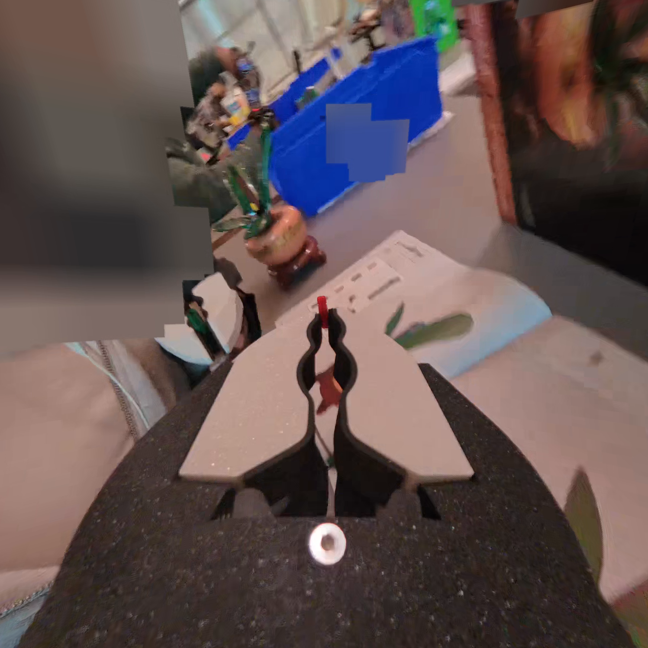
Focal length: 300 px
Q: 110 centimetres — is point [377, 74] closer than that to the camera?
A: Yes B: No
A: A
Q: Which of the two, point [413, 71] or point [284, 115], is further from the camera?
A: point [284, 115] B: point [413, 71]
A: A
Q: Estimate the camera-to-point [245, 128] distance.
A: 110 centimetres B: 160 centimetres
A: A
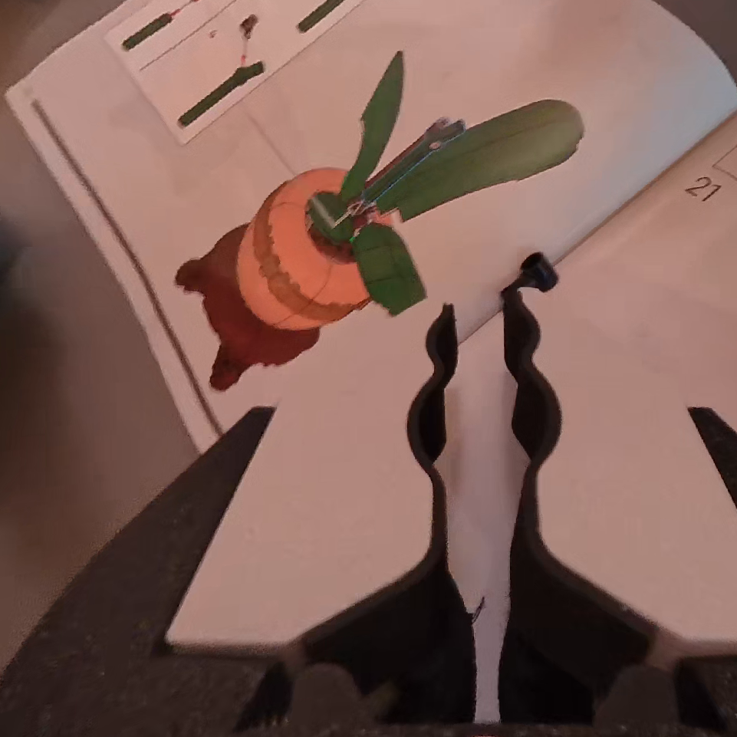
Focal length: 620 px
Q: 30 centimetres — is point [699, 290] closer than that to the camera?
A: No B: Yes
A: B
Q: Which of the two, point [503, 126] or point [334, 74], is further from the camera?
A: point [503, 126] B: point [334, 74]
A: B
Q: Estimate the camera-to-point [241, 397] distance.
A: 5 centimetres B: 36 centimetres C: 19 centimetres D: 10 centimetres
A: C
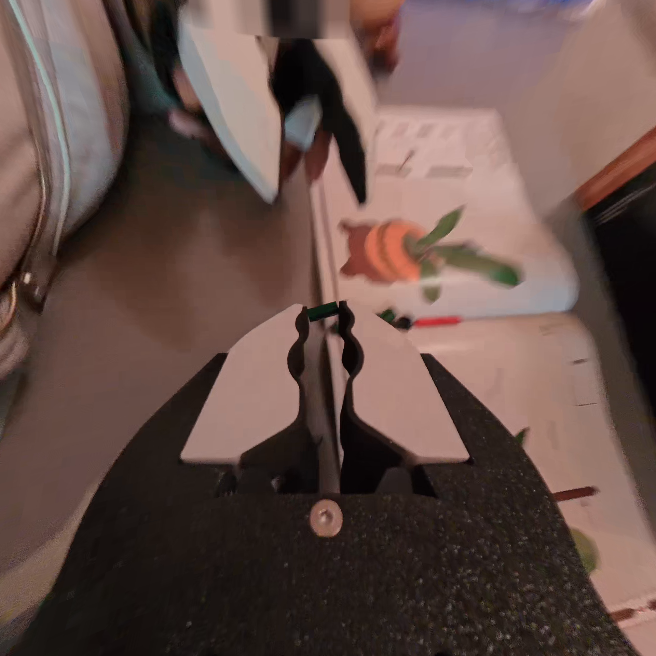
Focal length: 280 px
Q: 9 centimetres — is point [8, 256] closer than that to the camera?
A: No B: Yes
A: A
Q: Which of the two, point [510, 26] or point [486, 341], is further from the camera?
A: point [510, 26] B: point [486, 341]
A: A
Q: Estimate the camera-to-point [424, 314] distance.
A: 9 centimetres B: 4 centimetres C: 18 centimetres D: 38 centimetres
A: C
